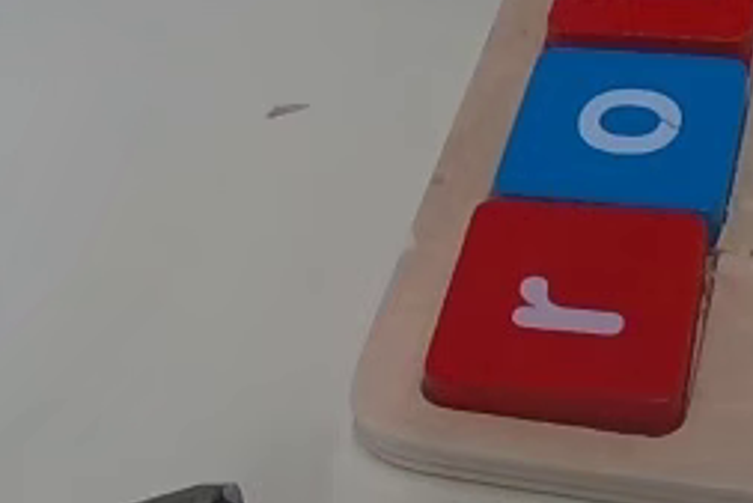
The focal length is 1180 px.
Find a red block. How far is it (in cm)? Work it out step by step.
Pixel: (569, 308)
Endpoints: (447, 294), (695, 328)
Span in the image = √((695 − 447)² + (328 − 294)²) = 250 px
Real span ≈ 3.0 cm
Depth = focal length × real span ÷ span in the image = 1180 × 3.0 ÷ 250 = 14.2 cm
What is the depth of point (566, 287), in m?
0.142
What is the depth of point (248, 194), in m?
0.173
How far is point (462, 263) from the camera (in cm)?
14.6
